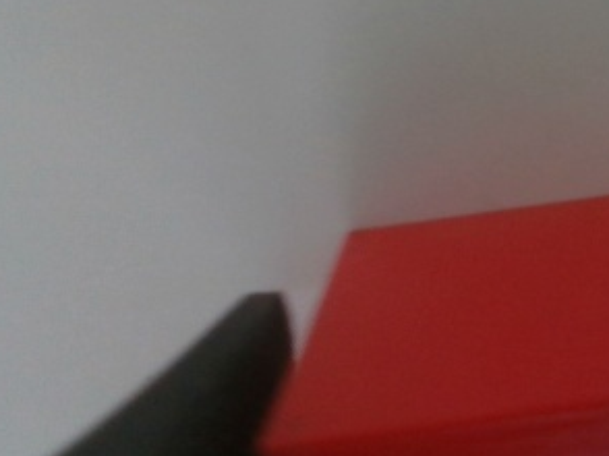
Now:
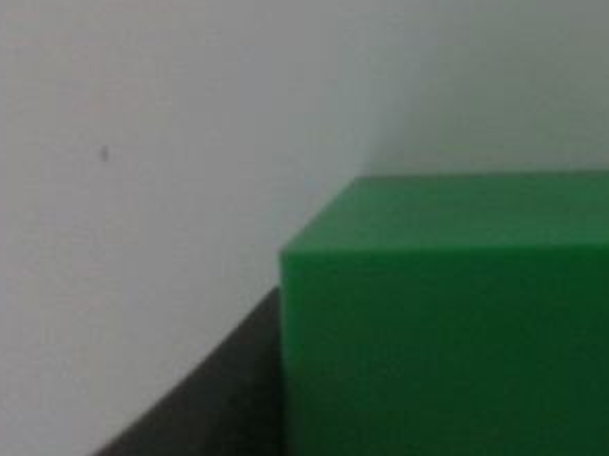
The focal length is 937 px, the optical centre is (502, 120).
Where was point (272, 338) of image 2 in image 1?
on the gripper
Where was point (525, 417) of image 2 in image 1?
out of view
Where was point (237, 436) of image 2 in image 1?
on the gripper
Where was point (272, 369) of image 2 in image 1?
on the gripper
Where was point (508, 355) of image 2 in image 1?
out of view
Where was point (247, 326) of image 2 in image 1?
on the gripper
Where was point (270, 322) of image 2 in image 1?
on the gripper
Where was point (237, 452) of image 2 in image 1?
on the gripper
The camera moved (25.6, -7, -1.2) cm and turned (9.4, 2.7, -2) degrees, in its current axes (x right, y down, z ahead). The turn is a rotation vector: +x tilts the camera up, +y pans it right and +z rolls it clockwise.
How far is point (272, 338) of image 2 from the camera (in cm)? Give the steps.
Match in image 1: it moves with the camera, so can't triangulate
Depth ≈ 10.2 cm
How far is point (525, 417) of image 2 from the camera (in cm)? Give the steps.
Match in image 1: out of view, so can't triangulate
Depth ≈ 9.9 cm
